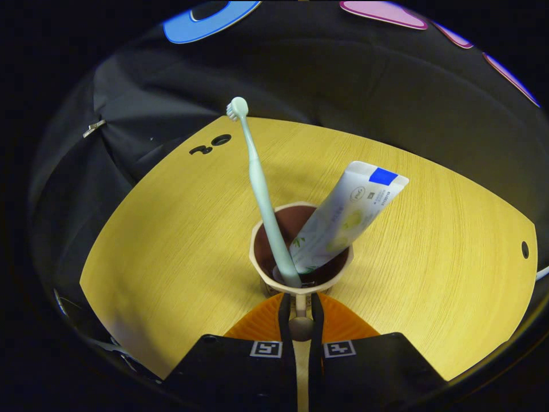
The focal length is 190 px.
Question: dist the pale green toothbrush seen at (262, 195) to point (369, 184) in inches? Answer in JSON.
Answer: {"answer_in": 3.1}

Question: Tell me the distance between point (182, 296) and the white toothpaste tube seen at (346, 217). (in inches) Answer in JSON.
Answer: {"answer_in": 10.3}

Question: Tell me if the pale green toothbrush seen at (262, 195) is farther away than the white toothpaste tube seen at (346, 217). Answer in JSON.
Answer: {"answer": true}

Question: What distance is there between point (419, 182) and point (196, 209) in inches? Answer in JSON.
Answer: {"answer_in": 16.4}

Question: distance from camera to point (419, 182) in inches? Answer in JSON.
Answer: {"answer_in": 10.3}

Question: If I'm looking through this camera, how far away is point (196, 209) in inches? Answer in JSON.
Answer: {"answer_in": 12.3}

